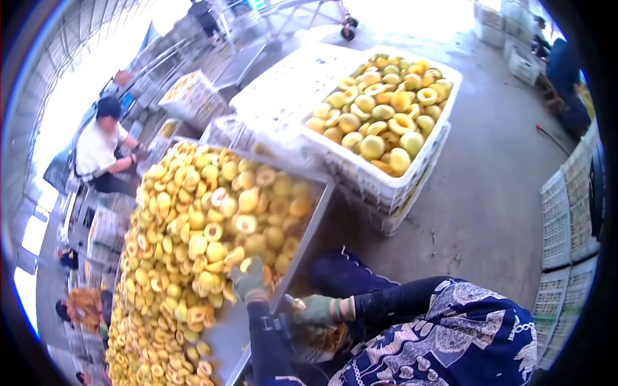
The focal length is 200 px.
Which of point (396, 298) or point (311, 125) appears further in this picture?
point (311, 125)

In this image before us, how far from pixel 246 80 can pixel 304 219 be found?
72.39 inches

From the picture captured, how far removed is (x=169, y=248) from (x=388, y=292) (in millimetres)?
703

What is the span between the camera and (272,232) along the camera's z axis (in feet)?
1.76

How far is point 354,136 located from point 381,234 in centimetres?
55.6

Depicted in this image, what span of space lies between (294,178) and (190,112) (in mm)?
1307

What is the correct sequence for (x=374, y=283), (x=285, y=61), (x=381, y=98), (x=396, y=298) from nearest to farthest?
1. (x=396, y=298)
2. (x=374, y=283)
3. (x=381, y=98)
4. (x=285, y=61)

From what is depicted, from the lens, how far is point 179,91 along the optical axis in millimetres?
1242

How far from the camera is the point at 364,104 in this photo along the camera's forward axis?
48.7 cm

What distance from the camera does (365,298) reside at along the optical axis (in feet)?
1.10

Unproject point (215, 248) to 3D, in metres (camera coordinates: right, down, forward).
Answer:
(-0.269, 0.177, 0.551)

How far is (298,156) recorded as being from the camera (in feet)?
2.37

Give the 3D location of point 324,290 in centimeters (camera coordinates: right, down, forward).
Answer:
(5.3, 24.9, 45.0)

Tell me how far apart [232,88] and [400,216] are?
1.82 metres

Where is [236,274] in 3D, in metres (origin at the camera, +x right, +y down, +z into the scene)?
(-0.169, 0.211, 0.448)

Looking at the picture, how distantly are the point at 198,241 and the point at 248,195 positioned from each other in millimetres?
215

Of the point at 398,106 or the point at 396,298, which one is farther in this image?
the point at 398,106

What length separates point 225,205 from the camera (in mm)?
584

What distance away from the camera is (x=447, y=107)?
39.3 cm

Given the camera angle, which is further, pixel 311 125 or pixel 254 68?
pixel 254 68

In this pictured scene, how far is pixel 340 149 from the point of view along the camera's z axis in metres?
0.47

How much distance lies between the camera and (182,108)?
4.240 feet

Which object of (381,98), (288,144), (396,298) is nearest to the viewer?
(396,298)
